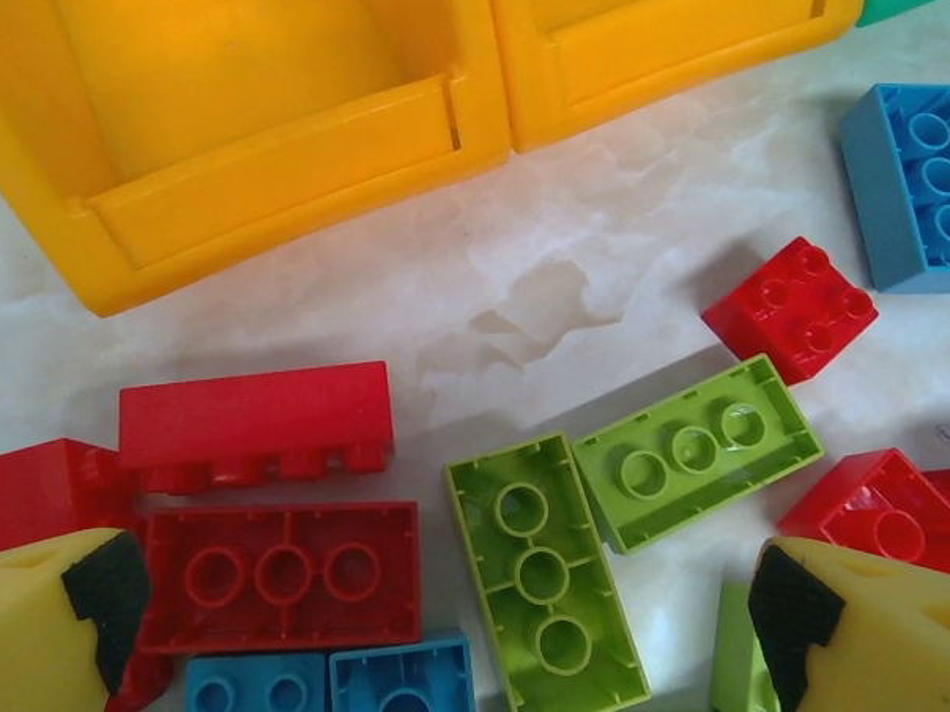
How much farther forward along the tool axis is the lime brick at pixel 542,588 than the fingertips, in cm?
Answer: 4
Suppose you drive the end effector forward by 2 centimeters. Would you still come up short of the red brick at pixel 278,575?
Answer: yep
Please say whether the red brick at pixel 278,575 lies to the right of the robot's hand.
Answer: nope
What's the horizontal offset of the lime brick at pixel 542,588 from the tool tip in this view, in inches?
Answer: right: 1
